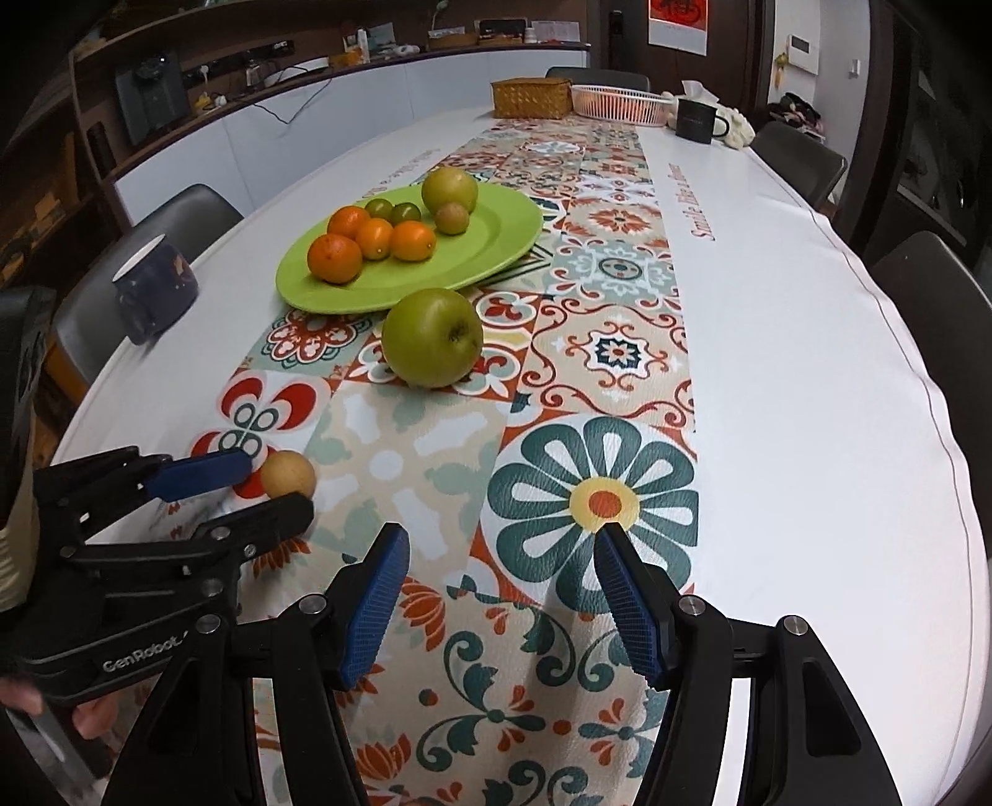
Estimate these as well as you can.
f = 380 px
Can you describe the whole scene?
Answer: A long white table with a colourful tile-patterned runner stands in a room, with dark chairs around it and a counter with white cabinets along the left side. A green plate of mixed fruit sits on the runner with a green apple in front of it, while baskets and a dark mug are at the far end. In the foreground are two black grippers, and the one on the left is at a small round brownish item.
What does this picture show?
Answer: Two black grippers with blue pads reach over a long white table with a patterned runner, where fruit sits on and around a green plate.
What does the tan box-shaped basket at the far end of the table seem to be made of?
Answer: Woven wicker or a similar fibre
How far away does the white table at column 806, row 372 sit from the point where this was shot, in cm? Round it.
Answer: 19 cm
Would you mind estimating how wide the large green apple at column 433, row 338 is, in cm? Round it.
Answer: 5 cm
